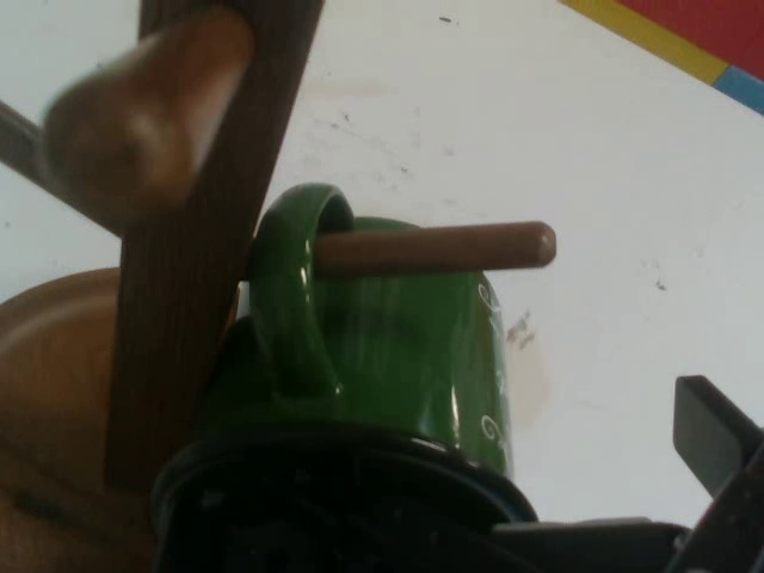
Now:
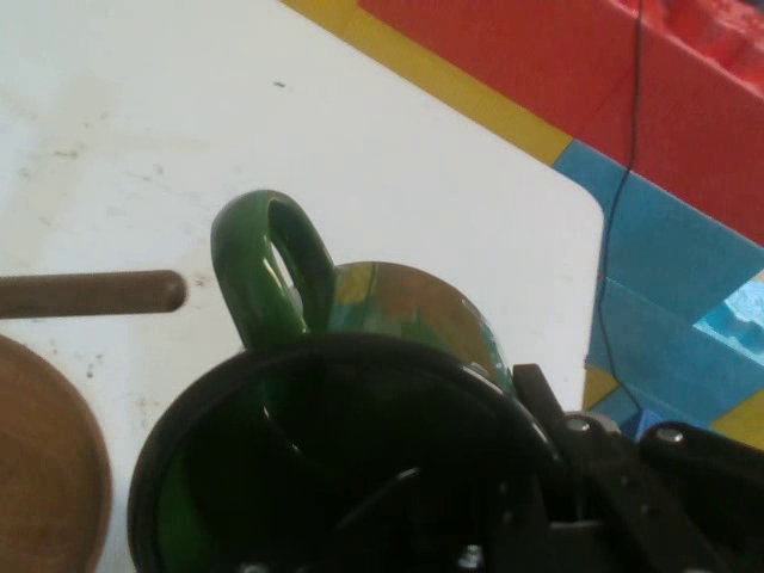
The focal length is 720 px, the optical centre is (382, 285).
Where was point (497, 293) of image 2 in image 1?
[690, 234]
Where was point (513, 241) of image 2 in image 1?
[701, 178]
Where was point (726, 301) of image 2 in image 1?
out of view
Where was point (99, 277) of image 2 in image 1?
[468, 227]
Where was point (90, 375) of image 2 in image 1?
hidden
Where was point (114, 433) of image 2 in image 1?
hidden
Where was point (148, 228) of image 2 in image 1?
[343, 176]
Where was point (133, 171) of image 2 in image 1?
[321, 118]
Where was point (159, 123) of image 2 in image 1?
[338, 67]
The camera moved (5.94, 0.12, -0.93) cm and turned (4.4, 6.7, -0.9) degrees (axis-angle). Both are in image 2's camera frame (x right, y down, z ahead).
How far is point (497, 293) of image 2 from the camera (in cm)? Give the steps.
Same point in image 1: (690, 234)
Lens distortion: small
Corrected for the turn = (690, 234) rotated by (-4.4, -6.7, 0.9) degrees = (594, 294)
Disparity in x = 594 - 497 = 97 px
Pixels from centre = 594 - 382 = 212 px
Depth = (focal length * move right - pixels from centre * move ahead) / disparity = (720 * 5.94 - 212 * (-0.93)) / 97 = (4276.8 - (-197.16)) / 97 = 4473.96 / 97 = 46.1 cm
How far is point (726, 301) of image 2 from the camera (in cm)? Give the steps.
Same point in image 1: out of view, so can't triangulate
Depth by eye ≈ 97.4 cm
